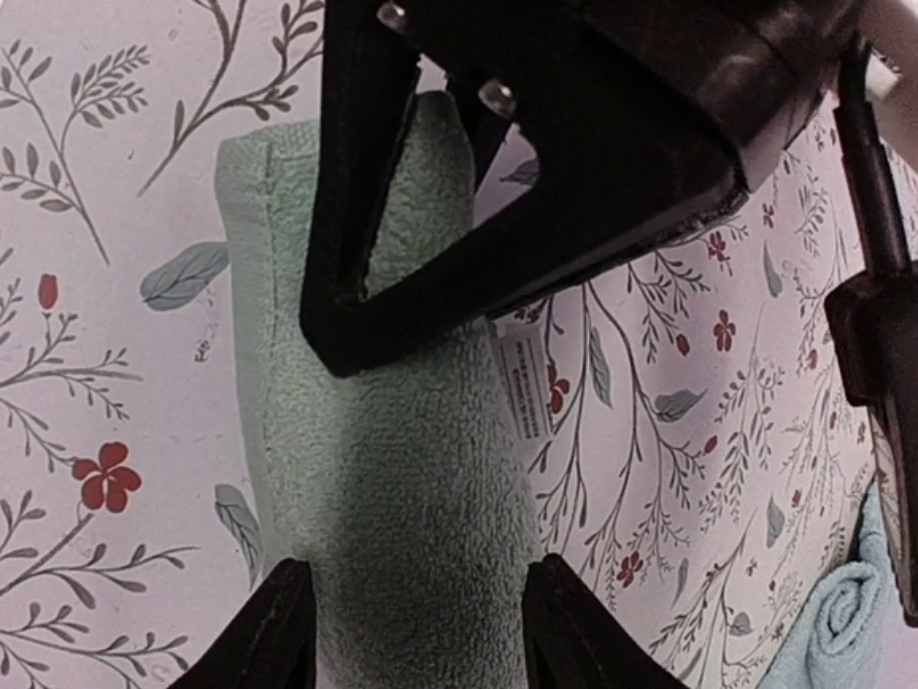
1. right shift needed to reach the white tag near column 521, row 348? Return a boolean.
true
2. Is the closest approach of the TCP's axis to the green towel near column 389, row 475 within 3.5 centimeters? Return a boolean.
true
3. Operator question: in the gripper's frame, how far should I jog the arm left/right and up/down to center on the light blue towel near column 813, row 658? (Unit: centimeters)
right 25.1 centimeters, down 20.9 centimeters
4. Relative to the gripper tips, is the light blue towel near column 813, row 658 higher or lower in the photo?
lower
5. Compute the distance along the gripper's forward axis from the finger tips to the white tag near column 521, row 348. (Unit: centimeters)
7.9 centimeters
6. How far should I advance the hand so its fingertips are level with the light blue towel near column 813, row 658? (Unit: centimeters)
4.4 centimeters
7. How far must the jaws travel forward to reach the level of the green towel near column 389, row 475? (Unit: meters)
0.013 meters
